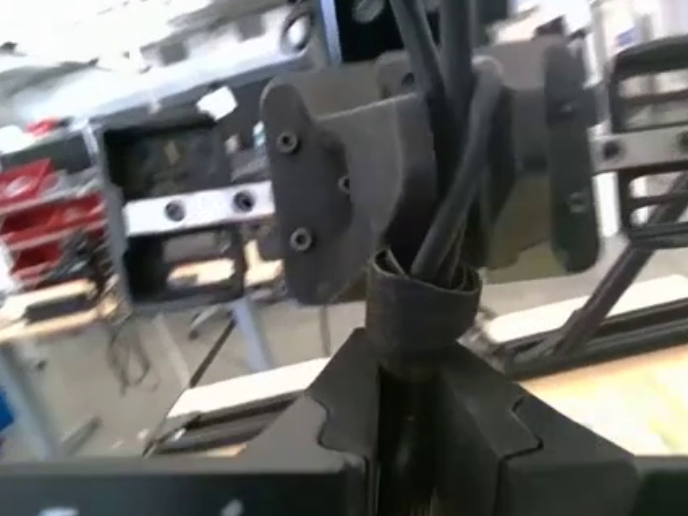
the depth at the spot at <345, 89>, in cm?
12.5
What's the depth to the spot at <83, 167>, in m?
4.567
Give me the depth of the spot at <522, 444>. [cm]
6.0
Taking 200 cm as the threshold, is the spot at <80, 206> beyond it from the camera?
yes
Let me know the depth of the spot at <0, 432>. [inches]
112.7
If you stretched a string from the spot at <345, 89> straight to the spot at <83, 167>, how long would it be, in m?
5.036
